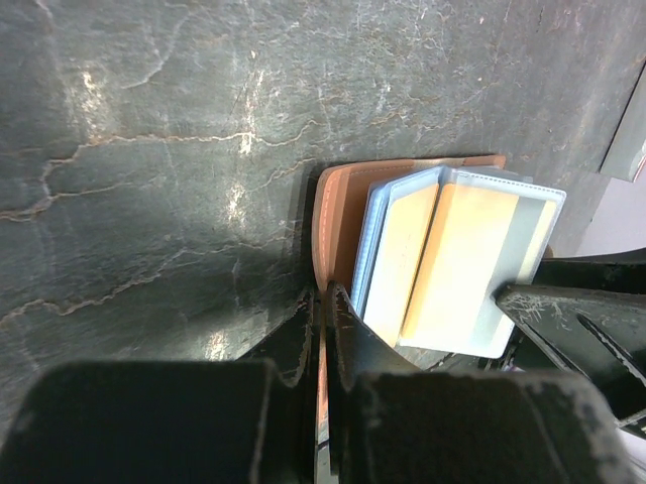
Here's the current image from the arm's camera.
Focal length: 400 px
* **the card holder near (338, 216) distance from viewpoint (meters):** 0.139
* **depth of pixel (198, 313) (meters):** 0.116
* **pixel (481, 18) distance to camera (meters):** 0.164
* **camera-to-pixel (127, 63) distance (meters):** 0.078
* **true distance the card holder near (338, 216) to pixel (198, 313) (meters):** 0.056
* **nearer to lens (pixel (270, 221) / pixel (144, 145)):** pixel (144, 145)
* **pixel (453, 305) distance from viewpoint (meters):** 0.196
